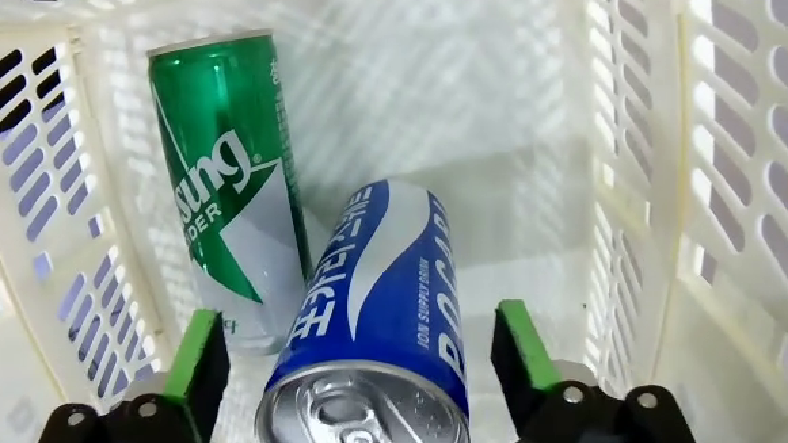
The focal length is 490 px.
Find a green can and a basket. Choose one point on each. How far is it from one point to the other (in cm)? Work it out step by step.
Green can: at (227, 175), depth ≈ 17.6 cm
Basket: at (729, 121), depth ≈ 9.0 cm
Offset in the image plane ≈ 13.3 cm
Depth offset = 17.6 − 9.0 = 8.6 cm
Total distance = √(offset in the image plane² + depth offset²) = √(13.3² + 8.6²) = 15.8 cm
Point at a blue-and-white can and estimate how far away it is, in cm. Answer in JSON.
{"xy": [381, 298], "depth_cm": 12.5}
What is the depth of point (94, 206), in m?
0.219
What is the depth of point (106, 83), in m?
0.220
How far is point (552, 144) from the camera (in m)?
0.206
